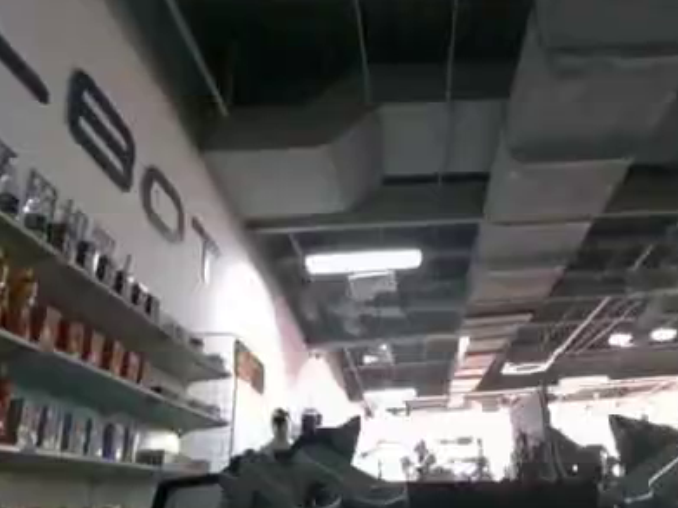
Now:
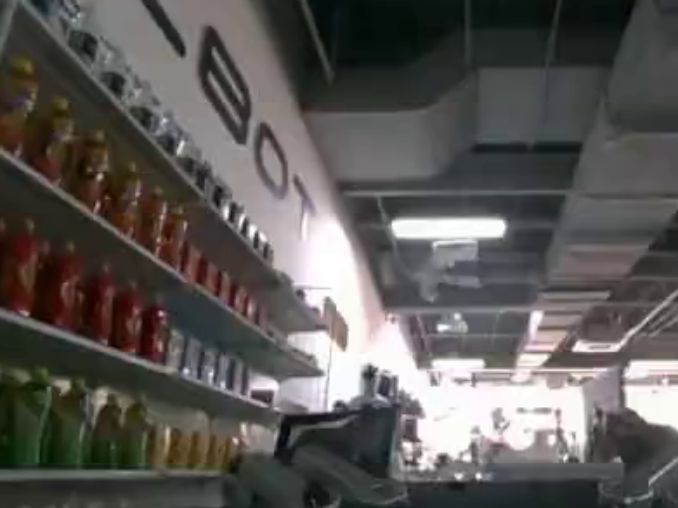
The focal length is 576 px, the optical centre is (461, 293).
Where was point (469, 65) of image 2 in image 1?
[370, 101]
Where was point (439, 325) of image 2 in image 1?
[366, 357]
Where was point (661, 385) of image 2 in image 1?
[593, 400]
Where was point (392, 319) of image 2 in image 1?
[317, 355]
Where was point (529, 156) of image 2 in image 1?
[439, 187]
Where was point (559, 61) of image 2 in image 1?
[457, 96]
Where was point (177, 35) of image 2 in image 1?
[38, 81]
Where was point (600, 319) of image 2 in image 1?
[527, 340]
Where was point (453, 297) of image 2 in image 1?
[377, 328]
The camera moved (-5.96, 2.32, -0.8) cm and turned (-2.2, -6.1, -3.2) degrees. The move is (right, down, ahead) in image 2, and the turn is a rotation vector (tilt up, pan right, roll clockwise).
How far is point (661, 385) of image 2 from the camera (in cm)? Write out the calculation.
In image 1: (593, 400)
Lens distortion: small
With the camera's turn undone = (593, 400) rotated by (2.2, 6.1, 3.2) degrees = (652, 389)
Parallax in x = 652 − 661 = -9 px, too small to triangulate
Estimated depth ≈ 198.2 cm
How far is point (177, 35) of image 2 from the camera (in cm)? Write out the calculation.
In image 1: (38, 81)
Lens distortion: too large to triangulate
Estimated depth ≈ 75.5 cm
